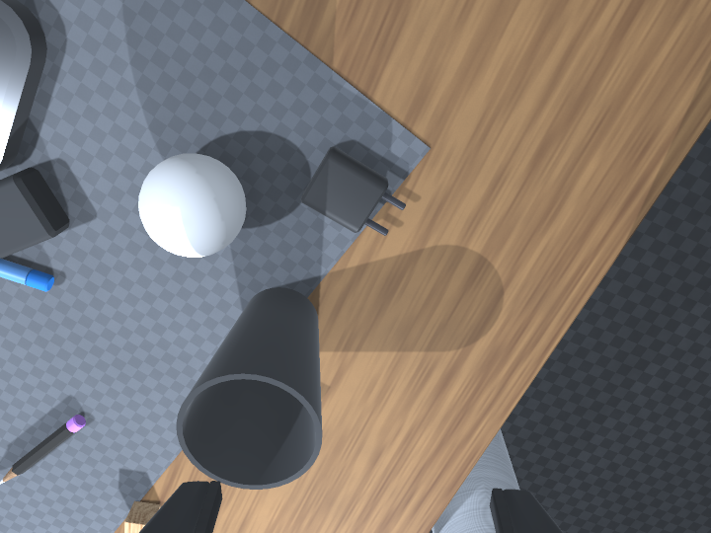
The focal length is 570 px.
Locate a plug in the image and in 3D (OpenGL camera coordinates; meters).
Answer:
(348,191), at (-0.004, 0.043, -0.323)

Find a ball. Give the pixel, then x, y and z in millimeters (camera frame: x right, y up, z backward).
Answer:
(192, 205), at (-83, 31, -288)

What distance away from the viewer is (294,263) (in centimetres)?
36.0

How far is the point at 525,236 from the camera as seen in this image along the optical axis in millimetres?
351

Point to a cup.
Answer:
(256,414)

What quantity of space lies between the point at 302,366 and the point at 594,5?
24.3cm

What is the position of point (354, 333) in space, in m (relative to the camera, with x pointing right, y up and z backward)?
(-0.001, -0.045, -0.381)

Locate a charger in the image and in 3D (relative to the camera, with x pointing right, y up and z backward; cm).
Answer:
[28,212], at (-18.7, 3.1, -32.3)

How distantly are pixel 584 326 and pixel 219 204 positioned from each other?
3.940 ft

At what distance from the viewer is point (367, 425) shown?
0.41 metres

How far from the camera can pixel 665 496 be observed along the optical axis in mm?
1528

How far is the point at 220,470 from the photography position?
0.29 meters

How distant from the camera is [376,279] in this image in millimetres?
365

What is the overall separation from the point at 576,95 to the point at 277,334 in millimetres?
212

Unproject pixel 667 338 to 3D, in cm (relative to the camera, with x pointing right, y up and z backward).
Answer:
(73.1, -16.8, -132.7)

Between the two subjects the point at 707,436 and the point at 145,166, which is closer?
the point at 145,166

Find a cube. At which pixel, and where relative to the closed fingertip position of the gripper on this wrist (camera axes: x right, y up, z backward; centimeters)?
(139, 516), offset (-16.6, -14.0, -30.4)

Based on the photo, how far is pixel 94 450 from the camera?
0.43 metres

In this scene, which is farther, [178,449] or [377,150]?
[178,449]

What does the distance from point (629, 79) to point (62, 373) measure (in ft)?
1.34

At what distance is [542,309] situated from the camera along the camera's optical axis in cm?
37.1

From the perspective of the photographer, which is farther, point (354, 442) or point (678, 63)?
point (354, 442)

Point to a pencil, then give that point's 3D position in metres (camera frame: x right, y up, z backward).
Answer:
(45, 447), at (-0.226, -0.132, -0.413)
